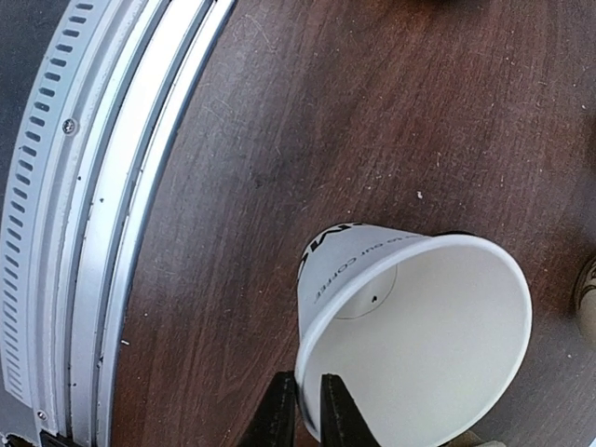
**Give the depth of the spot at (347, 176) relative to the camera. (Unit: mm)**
The z-distance from the camera to the spot at (347, 176) is 187 mm.

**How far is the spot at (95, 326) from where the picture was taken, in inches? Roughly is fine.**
The spot at (95, 326) lies at roughly 7 in from the camera.

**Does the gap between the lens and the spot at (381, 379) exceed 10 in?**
No.

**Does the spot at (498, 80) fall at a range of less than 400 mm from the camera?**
Yes.

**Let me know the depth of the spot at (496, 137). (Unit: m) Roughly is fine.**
The spot at (496, 137) lies at roughly 0.19 m from the camera.

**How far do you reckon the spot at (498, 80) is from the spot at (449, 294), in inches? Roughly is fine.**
The distance separating the spot at (498, 80) and the spot at (449, 294) is roughly 6 in.

